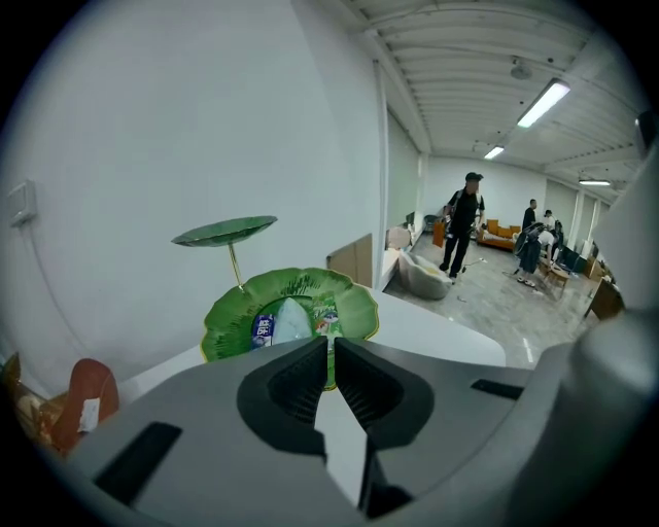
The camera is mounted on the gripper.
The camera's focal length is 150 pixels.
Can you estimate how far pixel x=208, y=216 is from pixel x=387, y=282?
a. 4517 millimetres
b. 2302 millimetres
b. 2302 millimetres
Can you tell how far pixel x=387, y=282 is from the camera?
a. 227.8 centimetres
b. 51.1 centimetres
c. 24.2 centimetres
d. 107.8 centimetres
a. 227.8 centimetres
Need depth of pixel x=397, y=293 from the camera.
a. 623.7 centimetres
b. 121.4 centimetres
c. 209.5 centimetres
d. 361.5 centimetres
c. 209.5 centimetres
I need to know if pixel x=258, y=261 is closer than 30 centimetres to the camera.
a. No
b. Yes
a. No
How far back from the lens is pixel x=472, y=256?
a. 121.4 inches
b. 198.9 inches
a. 121.4 inches
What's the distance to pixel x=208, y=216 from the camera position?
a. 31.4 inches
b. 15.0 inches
b. 15.0 inches
